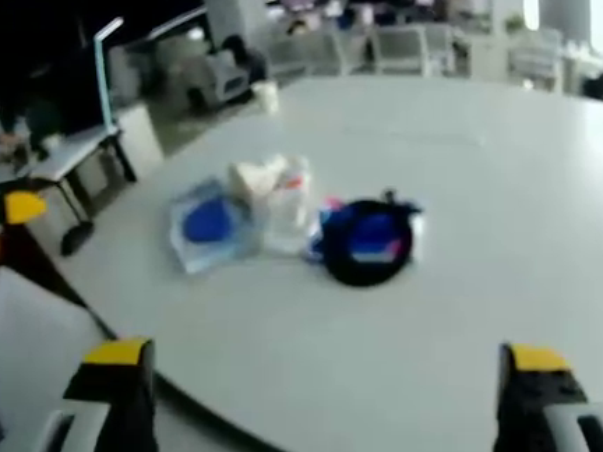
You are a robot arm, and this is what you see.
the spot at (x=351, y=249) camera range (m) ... 0.334
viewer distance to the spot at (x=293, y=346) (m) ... 0.267
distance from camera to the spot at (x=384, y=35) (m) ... 1.953
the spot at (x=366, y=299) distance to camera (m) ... 0.293
